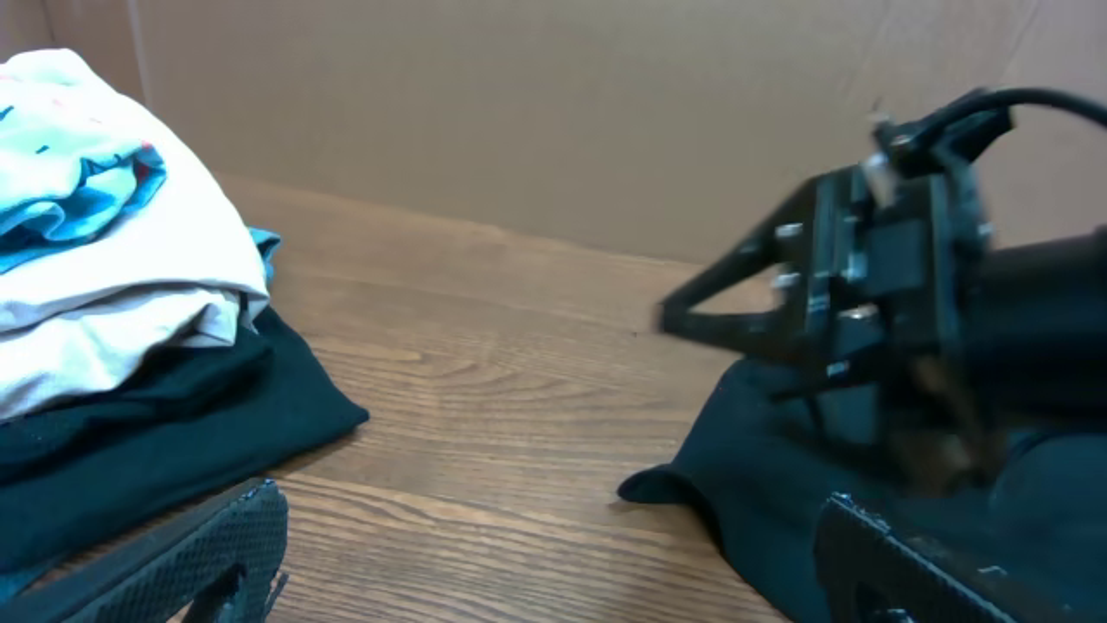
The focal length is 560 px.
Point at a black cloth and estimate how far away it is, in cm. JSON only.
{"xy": [225, 409], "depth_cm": 27.9}
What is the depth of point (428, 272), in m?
0.504
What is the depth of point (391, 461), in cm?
31.0
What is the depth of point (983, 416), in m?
0.160
